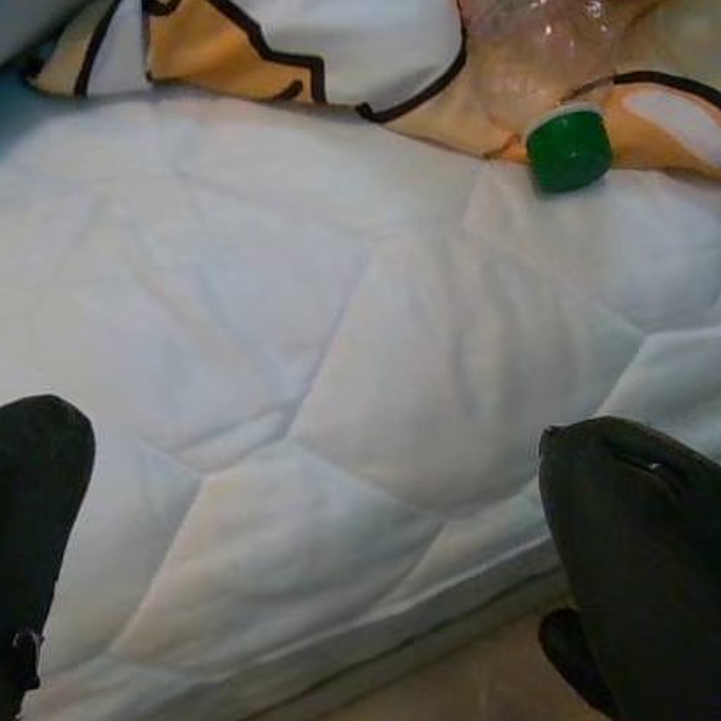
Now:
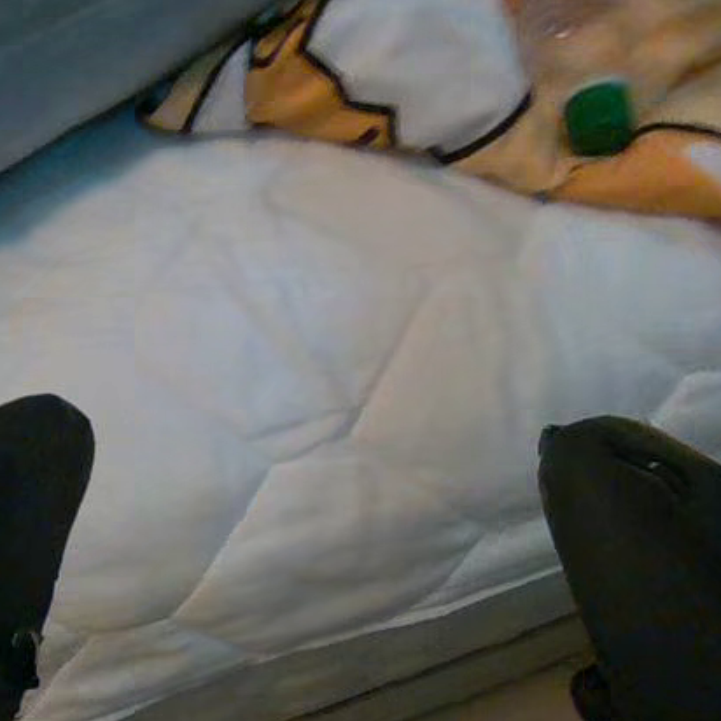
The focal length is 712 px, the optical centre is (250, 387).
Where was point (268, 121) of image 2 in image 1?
[174, 77]
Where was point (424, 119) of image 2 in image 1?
[352, 73]
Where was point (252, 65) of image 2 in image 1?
[149, 12]
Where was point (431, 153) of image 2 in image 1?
[361, 111]
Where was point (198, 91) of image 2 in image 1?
[88, 45]
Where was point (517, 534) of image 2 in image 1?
[480, 520]
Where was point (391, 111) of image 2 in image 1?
[314, 62]
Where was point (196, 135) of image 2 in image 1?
[92, 98]
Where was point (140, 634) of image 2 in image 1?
[74, 673]
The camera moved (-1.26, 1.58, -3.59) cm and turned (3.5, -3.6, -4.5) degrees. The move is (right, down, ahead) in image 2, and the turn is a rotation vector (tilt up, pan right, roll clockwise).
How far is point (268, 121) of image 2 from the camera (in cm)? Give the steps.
In image 1: (174, 77)
Lens distortion: small
With the camera's turn undone = (174, 77) rotated by (-3.5, 3.6, 4.5) degrees = (242, 125)
Parallax in x = 242 - 268 = -26 px
Pixels from centre = 242 - 250 = -8 px
Depth = (focal length * move right - pixels from centre * move ahead) / parallax = (712 * (-1.26) - (-8) * (-3.59)) / (-26) = (-897.12 - 28.72) / (-26) = -925.84 / (-26) = 35.6 cm
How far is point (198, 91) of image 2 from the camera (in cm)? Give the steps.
In image 1: (88, 45)
Lens distortion: small
With the camera's turn undone = (88, 45) rotated by (-3.5, 3.6, 4.5) degrees = (163, 91)
Parallax in x = 163 - 198 = -35 px
Pixels from centre = 163 - 250 = -87 px
Depth = (focal length * move right - pixels from centre * move ahead) / parallax = (712 * (-1.26) - (-87) * (-3.59)) / (-35) = (-897.12 - 312.33) / (-35) = -1209.45 / (-35) = 34.6 cm
